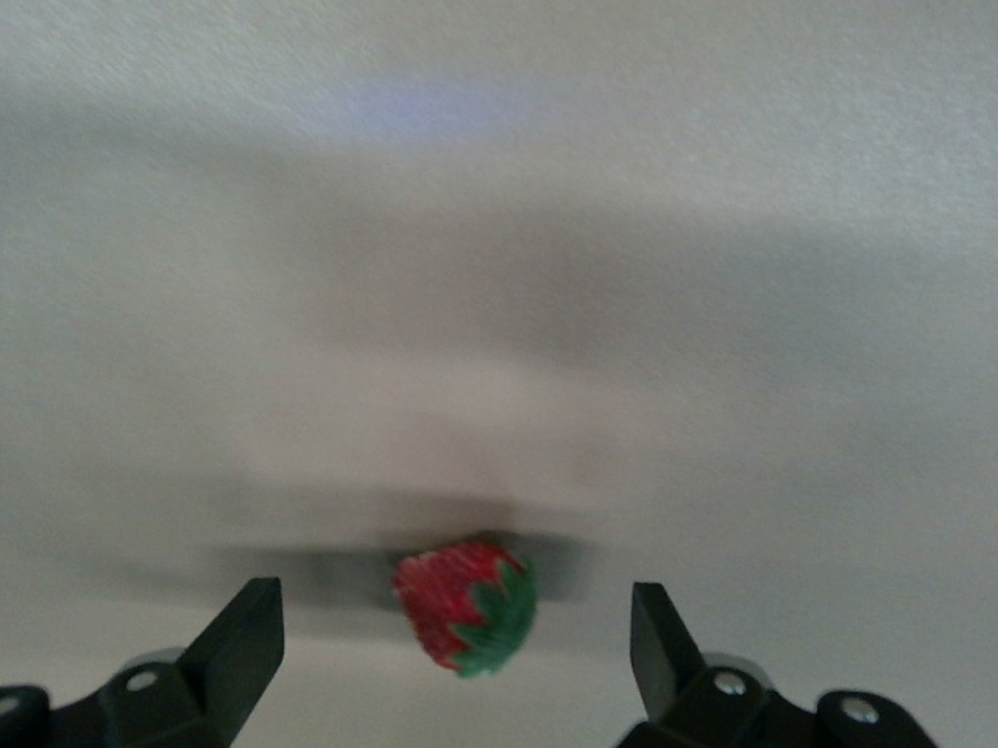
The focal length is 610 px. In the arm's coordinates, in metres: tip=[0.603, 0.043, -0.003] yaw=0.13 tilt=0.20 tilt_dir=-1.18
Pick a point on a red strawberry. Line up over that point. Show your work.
Red strawberry: at (470, 596)
Spot straight below the gripper: (463, 595)
Error right in the image ≈ 0.002 m
Error up in the image ≈ 0.016 m
Image right, in the arm's axes = (cos(yaw), sin(yaw)) = (cos(0.13), sin(0.13)) = (0.992, 0.130)
Image up, in the arm's axes = (-sin(yaw), cos(yaw)) = (-0.130, 0.992)
Move = error right * image right + error up * image up = 0.002 * (0.992, 0.130) + 0.016 * (-0.130, 0.992) = (0.000, 0.016) m
Goal = tip + move = (0.603, 0.043) + (0.000, 0.016) = (0.603, 0.059) m
Length of the move = sqrt(0.000^2 + 0.016^2) = 0.016 m
Already lined up (within 0.02 m)? 0.016 < 0.02, so yes
